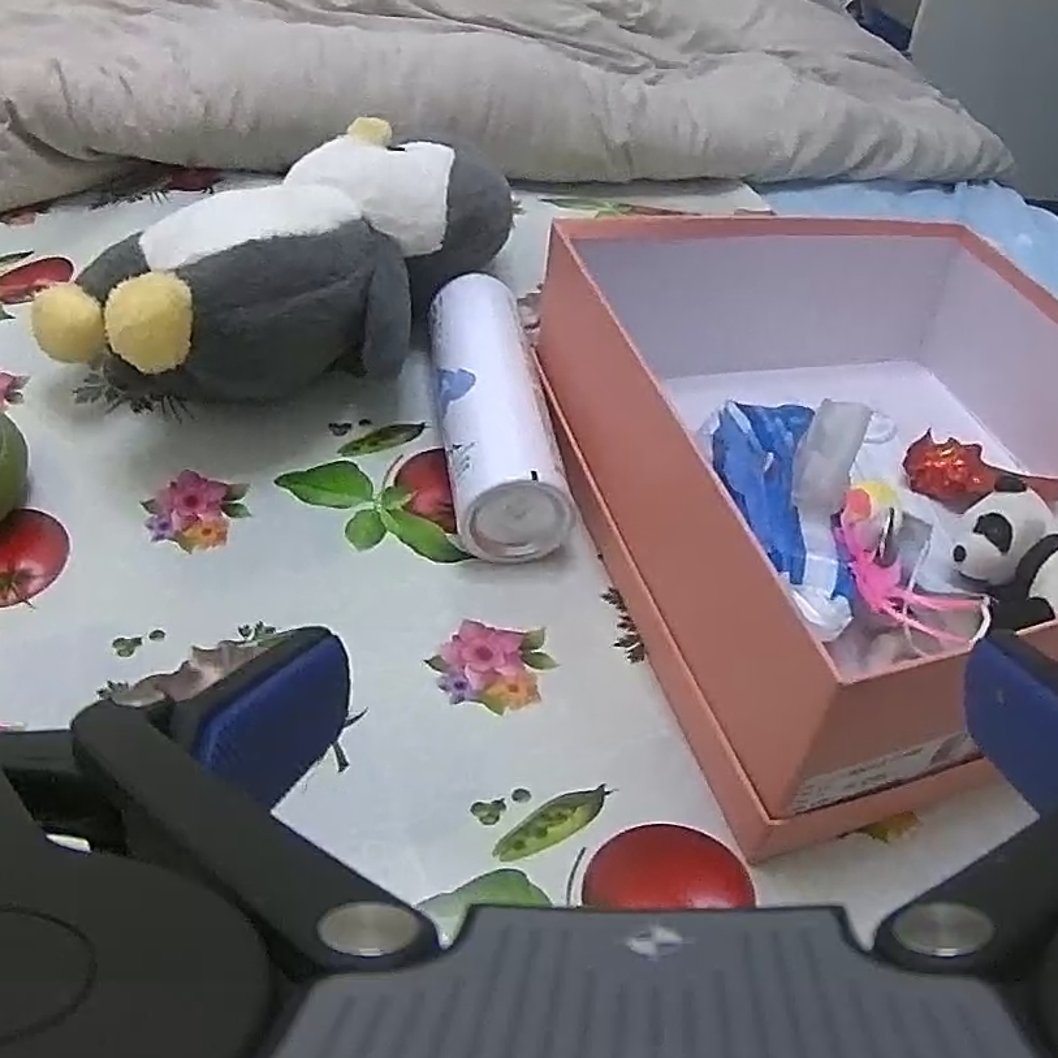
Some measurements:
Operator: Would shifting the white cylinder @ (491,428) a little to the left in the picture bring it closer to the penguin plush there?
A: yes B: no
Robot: A
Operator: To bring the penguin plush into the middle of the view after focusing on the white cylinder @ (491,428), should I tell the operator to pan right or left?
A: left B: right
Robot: A
